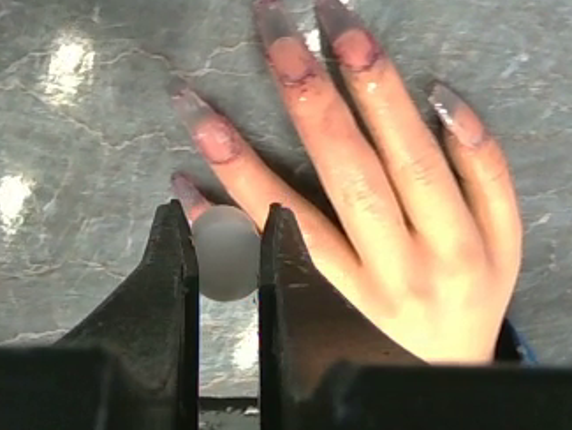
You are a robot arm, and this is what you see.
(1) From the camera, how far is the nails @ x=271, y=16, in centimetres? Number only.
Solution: 17.3
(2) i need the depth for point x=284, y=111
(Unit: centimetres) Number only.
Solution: 20.2
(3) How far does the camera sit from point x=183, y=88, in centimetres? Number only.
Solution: 18.2
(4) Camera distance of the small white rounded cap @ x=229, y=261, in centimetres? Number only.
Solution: 13.5
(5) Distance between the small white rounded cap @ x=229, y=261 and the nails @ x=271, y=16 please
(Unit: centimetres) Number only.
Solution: 7.1
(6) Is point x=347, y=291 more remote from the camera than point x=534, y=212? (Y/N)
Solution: N
